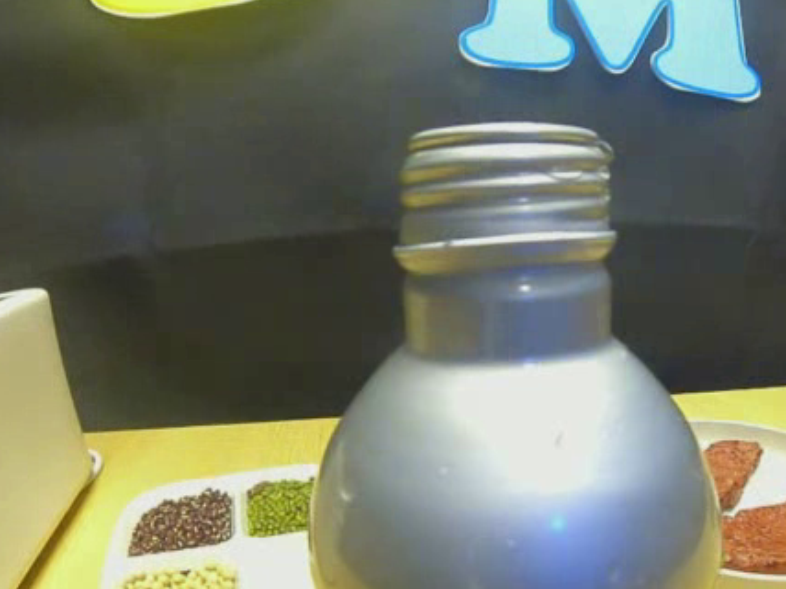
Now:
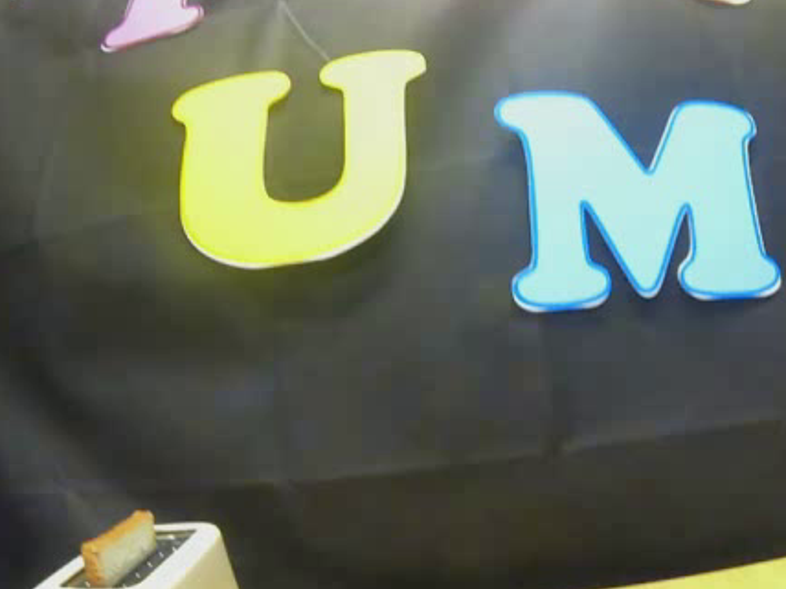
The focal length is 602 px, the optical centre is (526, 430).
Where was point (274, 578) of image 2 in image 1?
[126, 382]
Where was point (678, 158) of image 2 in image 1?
out of view
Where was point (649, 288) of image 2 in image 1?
[617, 65]
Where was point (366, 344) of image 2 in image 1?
[270, 94]
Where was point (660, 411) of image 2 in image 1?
[615, 203]
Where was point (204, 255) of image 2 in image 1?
[102, 11]
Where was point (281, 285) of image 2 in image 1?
[184, 37]
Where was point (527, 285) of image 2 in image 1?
[477, 39]
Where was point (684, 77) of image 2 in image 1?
out of view
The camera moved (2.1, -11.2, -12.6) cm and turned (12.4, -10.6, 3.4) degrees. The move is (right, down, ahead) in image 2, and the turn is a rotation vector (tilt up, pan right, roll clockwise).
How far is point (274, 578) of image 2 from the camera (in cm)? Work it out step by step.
Match in image 1: (126, 382)
Lens distortion: too large to triangulate
Depth by eye ≈ 64.4 cm
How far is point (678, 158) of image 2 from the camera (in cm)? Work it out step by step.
Match in image 1: out of view, so can't triangulate
Depth by eye ≈ 64.8 cm
